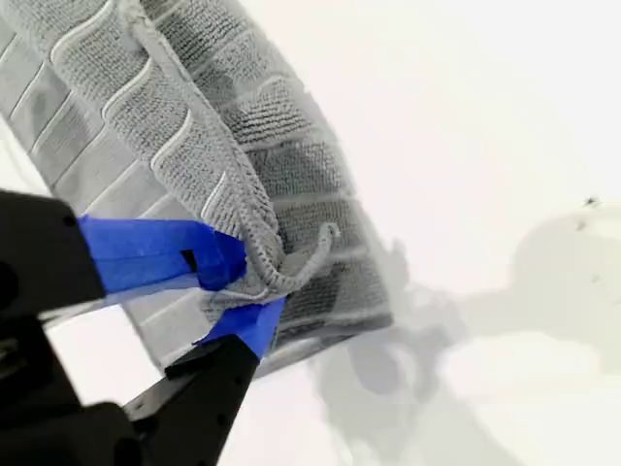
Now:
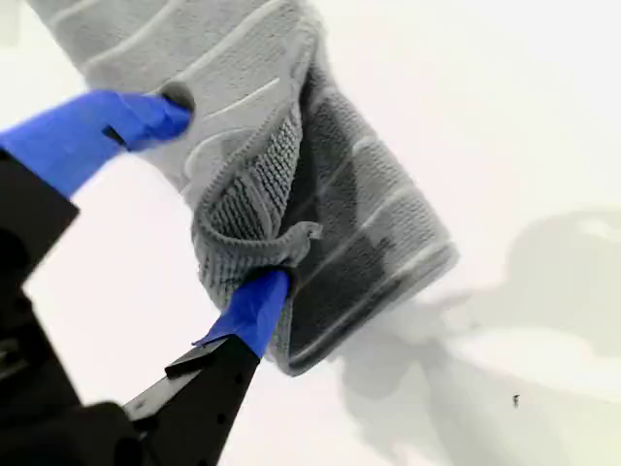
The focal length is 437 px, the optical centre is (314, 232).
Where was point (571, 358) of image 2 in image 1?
out of view
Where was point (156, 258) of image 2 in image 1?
[87, 369]
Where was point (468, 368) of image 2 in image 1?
out of view
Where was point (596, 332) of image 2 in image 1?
out of view
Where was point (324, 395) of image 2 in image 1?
out of view
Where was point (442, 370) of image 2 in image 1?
out of view
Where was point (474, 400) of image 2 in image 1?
out of view
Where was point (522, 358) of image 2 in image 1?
out of view
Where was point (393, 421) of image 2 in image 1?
out of view
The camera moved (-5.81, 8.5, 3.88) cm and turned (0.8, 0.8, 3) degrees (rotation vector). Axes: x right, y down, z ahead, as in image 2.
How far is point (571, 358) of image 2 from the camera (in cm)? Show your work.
Same point in image 1: out of view, so can't triangulate
Depth by eye ≈ 17.8 cm
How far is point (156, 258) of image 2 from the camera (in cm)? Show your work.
Same point in image 1: (87, 369)
Lens distortion: small
Corrected for the turn = (87, 369) rotated by (-0.8, -0.8, -3) degrees = (86, 389)
Parallax in y = 389 − 258 = 131 px
Pixels from centre = 389 − 232 = 157 px
Depth = (focal length × move down − pixels from centre × move ahead) / parallax = (437 × 8.5 − 157 × 3.88) / 131 = (3714.5 − 609.16) / 131 = 3105.34 / 131 = 23.7 cm
